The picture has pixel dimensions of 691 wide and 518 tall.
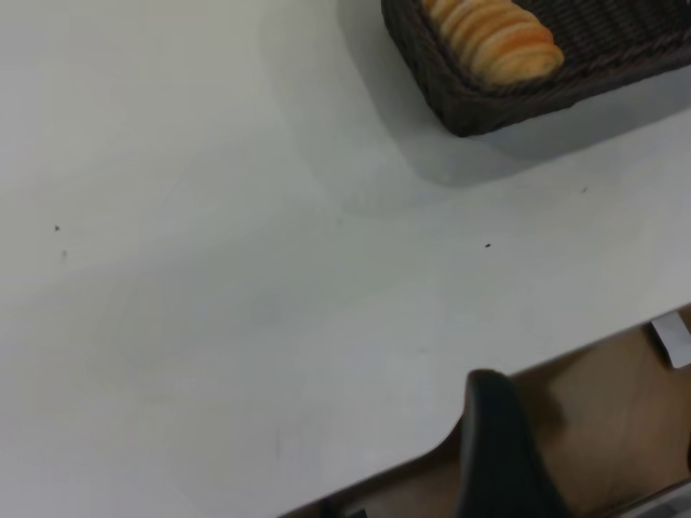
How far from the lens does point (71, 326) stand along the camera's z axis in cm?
43.2

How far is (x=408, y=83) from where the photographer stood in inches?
20.16

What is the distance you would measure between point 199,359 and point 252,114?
0.188 m

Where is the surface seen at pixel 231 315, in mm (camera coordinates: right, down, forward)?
(-80, 33, 438)

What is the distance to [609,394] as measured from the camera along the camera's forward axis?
1.181m

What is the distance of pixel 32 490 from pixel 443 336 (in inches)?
10.53

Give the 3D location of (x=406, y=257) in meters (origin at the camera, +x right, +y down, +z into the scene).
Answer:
(0.037, -0.006, 0.459)

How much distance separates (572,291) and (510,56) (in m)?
0.163

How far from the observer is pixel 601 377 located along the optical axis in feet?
3.930

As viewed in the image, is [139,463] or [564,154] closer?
[139,463]

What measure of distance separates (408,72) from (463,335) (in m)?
0.213

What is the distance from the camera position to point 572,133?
1.649 ft

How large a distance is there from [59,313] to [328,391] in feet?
0.599

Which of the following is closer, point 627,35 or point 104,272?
point 104,272

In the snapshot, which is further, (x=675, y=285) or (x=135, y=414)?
(x=675, y=285)

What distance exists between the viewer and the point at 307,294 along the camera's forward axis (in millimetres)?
446

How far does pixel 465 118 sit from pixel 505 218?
0.077 meters

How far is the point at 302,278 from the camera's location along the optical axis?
0.450 m

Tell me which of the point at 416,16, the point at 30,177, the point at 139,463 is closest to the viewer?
the point at 139,463

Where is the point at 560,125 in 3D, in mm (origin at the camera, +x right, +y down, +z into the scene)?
(158, -107, 505)

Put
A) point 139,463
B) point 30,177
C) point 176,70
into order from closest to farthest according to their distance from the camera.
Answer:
point 139,463 < point 30,177 < point 176,70

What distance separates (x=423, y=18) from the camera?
17.38 inches

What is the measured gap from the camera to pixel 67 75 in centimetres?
50.1
